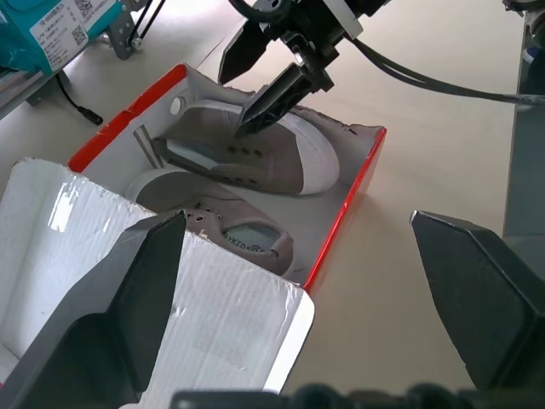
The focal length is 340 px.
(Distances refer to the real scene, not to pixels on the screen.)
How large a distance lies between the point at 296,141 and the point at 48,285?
0.661 ft

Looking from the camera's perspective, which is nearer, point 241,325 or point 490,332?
point 490,332

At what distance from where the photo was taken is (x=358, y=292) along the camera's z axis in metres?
0.26

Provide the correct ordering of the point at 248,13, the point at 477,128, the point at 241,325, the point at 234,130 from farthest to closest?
1. the point at 477,128
2. the point at 234,130
3. the point at 248,13
4. the point at 241,325

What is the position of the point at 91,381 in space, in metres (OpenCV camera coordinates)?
(-0.034, 0.034, 0.064)

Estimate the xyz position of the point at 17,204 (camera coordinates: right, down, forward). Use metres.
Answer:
(-0.174, -0.001, 0.231)

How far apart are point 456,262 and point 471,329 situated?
1.5cm

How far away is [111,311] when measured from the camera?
0.06 metres

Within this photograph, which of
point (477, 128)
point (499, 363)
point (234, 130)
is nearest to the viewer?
point (499, 363)

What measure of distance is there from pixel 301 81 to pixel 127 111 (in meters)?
0.14

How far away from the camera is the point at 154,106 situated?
0.939 feet

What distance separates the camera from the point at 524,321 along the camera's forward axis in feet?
0.20

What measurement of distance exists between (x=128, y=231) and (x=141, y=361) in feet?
0.10

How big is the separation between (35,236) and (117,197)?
0.07 metres

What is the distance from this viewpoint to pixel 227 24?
1.539 feet

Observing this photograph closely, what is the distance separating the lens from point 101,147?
26.1 centimetres

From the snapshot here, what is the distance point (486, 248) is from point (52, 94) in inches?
18.70

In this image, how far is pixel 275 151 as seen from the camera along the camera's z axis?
270 millimetres

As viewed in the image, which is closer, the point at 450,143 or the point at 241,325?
the point at 241,325

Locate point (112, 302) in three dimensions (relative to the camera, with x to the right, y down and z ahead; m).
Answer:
(-0.030, 0.018, 0.063)

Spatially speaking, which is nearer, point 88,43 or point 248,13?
point 248,13

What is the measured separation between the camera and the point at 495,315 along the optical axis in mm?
68

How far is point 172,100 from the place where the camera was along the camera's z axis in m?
0.30
